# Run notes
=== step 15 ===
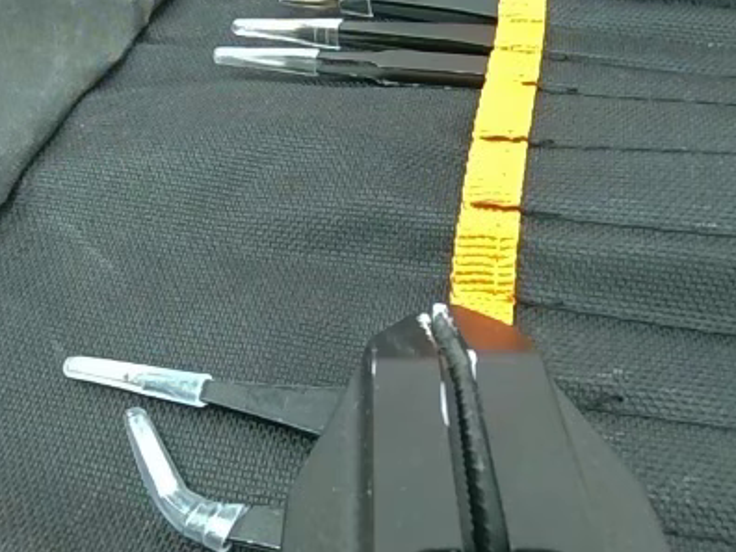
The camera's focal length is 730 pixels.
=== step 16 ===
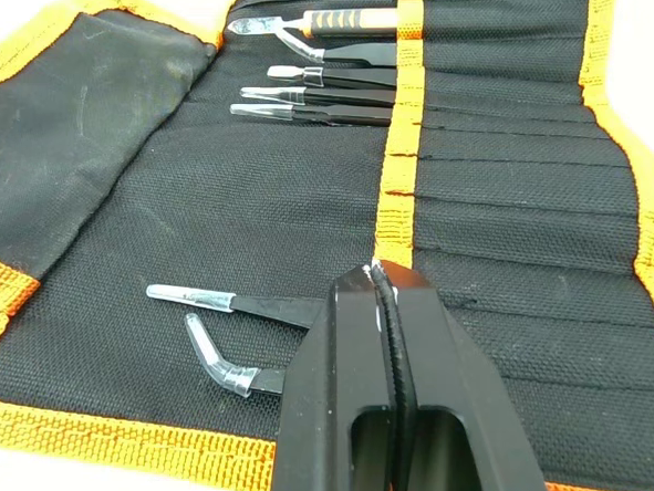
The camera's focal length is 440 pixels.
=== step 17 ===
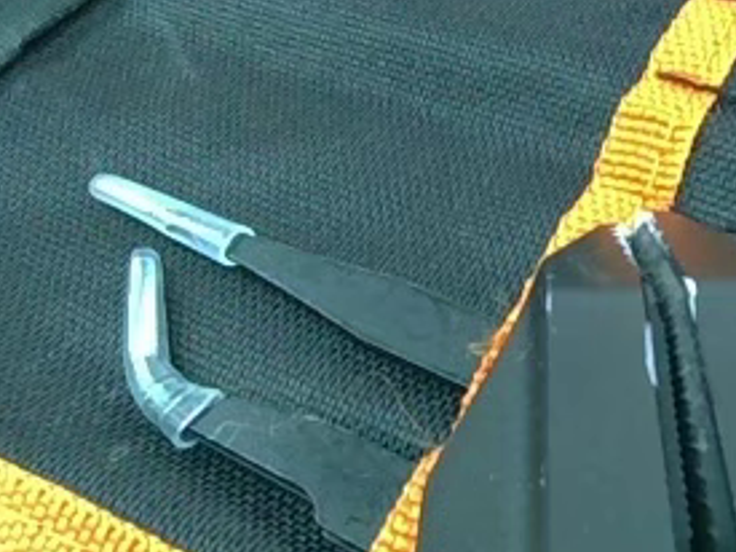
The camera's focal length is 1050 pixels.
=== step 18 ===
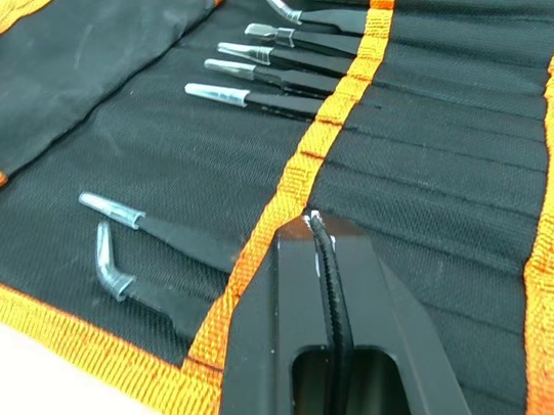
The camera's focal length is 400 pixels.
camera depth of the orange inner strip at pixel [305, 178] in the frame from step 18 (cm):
12.0
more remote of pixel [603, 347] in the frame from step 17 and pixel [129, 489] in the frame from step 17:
pixel [129, 489] in the frame from step 17
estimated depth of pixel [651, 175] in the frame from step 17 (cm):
11.2
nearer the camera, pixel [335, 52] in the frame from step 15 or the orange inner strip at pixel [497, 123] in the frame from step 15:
orange inner strip at pixel [497, 123] in the frame from step 15
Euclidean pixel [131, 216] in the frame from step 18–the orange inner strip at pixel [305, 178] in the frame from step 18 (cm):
5.2
